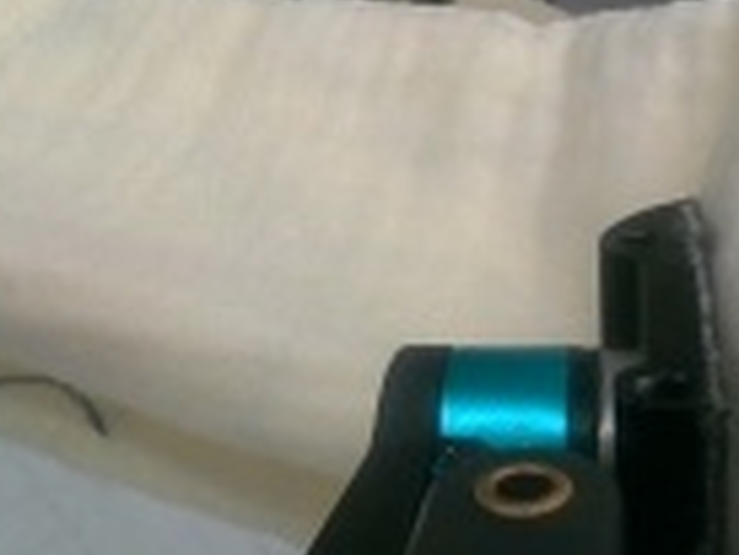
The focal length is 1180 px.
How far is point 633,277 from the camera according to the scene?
96 millimetres

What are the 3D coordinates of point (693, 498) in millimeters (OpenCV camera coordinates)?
(22, 15, 78)

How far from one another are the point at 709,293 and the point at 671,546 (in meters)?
0.024

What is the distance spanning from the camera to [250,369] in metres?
0.123

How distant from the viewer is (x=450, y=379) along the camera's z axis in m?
0.087

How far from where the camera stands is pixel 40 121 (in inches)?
6.06

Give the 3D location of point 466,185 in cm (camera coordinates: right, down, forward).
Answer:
(1.1, -1.0, 12.6)

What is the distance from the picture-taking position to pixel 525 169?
0.407ft

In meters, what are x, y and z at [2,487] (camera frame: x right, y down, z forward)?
(-0.096, 0.057, 0.347)

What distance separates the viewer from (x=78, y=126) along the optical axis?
152mm

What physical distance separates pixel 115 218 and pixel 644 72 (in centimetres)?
6.1

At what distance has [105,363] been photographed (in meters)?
0.131

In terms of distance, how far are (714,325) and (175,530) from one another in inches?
10.03

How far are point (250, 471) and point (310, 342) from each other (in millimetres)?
16

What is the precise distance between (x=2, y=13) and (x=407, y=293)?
80 mm

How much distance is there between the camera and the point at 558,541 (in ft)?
0.204

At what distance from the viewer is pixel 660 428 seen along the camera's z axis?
0.078 metres
